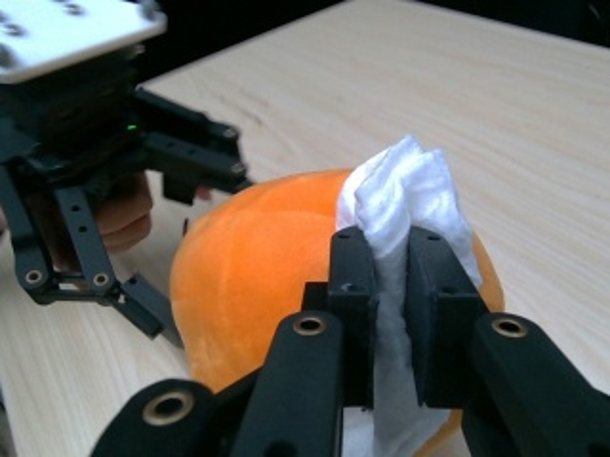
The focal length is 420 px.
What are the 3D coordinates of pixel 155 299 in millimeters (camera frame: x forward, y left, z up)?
(172, 60, -29)

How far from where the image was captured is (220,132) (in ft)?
0.702

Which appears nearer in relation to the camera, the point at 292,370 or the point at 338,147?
the point at 292,370

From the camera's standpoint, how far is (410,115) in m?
0.386

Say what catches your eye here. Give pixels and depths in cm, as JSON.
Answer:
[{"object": "white wipe", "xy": [405, 195], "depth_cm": 10.7}]

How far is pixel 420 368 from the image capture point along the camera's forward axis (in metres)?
0.079

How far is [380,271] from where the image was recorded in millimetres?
95

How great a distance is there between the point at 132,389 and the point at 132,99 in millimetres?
156

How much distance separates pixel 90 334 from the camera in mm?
272

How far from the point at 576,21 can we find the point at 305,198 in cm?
166.3

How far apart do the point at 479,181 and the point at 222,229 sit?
240 mm

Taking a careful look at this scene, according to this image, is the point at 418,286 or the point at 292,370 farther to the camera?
the point at 418,286

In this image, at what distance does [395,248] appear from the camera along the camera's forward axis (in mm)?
96

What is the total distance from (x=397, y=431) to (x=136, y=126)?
176mm

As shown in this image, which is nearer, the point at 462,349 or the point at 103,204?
the point at 462,349

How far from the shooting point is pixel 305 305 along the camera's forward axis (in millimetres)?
82

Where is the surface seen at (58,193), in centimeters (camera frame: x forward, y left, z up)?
(18.2, 10.2, 1.5)

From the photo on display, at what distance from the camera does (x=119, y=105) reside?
7.84 inches
